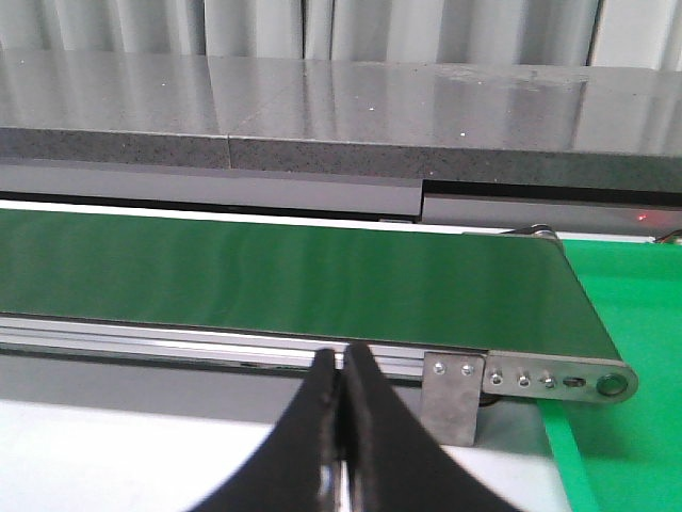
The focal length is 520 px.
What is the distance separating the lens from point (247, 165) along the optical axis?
595 millimetres

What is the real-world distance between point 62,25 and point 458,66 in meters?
0.907

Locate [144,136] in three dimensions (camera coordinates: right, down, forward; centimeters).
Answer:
(-21.8, -12.1, 59.4)

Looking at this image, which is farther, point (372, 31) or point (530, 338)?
point (372, 31)

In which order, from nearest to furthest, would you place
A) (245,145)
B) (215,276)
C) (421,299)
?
(421,299)
(215,276)
(245,145)

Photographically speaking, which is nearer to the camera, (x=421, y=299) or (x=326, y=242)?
(x=421, y=299)

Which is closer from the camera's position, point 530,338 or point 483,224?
point 530,338

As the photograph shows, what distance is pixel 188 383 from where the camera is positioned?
0.373 metres

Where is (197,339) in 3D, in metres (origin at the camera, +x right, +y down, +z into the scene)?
(-0.084, 0.058, 0.317)

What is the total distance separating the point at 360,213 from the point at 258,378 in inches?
11.56

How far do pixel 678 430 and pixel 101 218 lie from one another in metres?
0.456

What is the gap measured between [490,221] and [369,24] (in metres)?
0.728

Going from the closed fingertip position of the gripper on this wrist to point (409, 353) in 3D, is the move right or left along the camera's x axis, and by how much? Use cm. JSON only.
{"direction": "right", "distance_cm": 3.9}

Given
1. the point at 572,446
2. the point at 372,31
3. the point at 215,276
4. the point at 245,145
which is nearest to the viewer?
the point at 572,446

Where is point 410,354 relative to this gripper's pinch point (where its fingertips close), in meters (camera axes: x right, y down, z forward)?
(0.039, 0.032, 0.187)

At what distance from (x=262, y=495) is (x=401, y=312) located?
0.272 m

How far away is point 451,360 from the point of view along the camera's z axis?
29.9cm

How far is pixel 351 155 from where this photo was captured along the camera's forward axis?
574 millimetres

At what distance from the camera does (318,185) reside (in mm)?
611

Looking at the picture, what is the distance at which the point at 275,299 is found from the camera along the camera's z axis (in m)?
0.343

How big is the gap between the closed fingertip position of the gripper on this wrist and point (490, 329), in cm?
21.9

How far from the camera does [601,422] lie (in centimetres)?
34.0

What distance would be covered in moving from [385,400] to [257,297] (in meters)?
0.265

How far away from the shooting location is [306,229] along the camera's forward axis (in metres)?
0.434

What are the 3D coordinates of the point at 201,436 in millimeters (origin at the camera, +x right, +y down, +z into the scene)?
(-85, 121, 331)

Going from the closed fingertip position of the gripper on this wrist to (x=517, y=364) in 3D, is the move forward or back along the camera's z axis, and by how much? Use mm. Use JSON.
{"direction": "forward", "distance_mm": 176}

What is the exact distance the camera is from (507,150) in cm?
55.1
